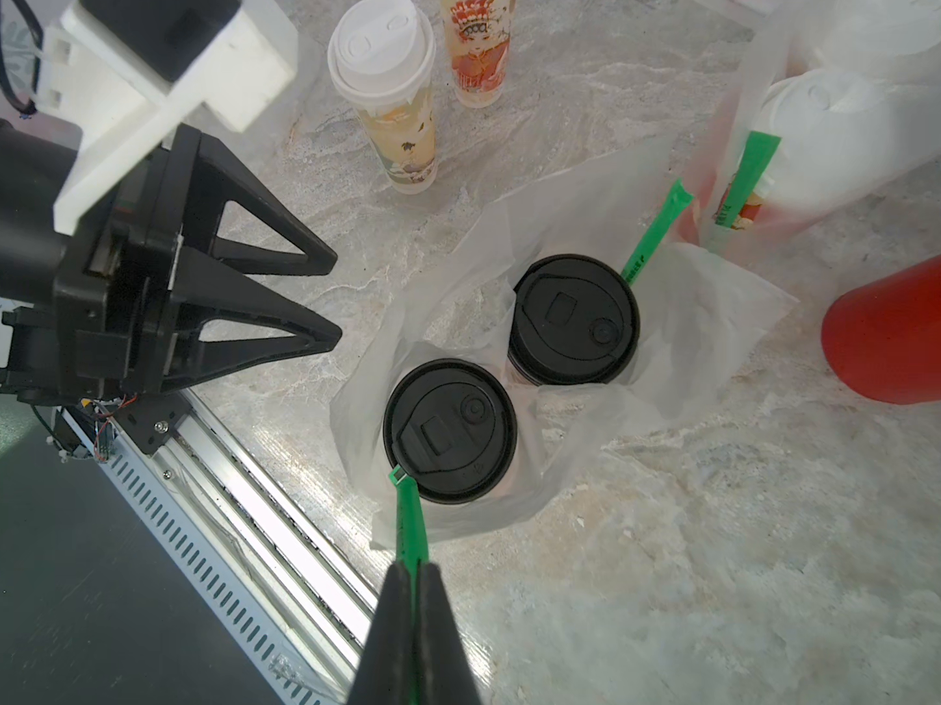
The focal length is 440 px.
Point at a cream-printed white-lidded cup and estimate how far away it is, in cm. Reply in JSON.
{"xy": [383, 46], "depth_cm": 35.0}
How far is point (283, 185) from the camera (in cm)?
54.7
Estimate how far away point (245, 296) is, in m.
0.17
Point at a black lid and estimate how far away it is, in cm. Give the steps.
Location: (448, 430)
Edges: (402, 379), (499, 478)
Apparent size = sqrt((499 - 402)**2 + (478 - 379)**2) = 139 px
Actual size ~ 8.7 cm
Distance = focal length * actual size / apparent size = 440 * 8.7 / 139 = 27.5 cm
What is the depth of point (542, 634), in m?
0.41
